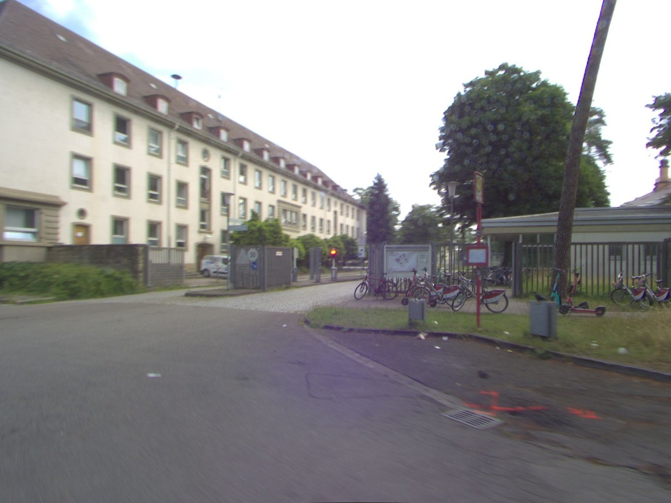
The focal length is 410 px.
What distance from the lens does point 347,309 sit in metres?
11.7

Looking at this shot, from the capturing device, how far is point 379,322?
10.1 meters

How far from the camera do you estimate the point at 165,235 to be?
33749 millimetres

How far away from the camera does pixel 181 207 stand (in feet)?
116

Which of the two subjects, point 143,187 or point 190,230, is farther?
point 190,230

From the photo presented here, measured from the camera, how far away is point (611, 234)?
21894mm

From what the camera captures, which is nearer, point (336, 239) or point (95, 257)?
point (95, 257)

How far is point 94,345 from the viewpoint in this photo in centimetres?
760

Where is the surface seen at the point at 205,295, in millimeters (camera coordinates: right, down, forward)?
(-5307, 1733, 17160)

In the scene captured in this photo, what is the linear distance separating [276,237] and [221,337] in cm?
2962

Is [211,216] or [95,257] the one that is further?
[211,216]

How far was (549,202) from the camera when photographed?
3187 centimetres

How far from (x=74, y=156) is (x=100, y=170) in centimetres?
186

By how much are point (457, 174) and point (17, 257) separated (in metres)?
29.7

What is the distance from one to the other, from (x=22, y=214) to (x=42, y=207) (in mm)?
1036

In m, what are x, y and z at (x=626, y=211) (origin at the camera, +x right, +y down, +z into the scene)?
(18.00, -2.38, 24.60)

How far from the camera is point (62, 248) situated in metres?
25.1

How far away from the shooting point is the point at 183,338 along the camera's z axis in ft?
27.7

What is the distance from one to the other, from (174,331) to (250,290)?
31.2ft

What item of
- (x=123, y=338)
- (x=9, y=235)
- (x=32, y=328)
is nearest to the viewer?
(x=123, y=338)

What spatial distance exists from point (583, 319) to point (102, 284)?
20.0 m

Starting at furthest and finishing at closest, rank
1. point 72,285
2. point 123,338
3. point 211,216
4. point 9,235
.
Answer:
point 211,216 > point 9,235 > point 72,285 > point 123,338

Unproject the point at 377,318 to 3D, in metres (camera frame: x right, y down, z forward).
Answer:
(1.08, 1.66, 10.51)
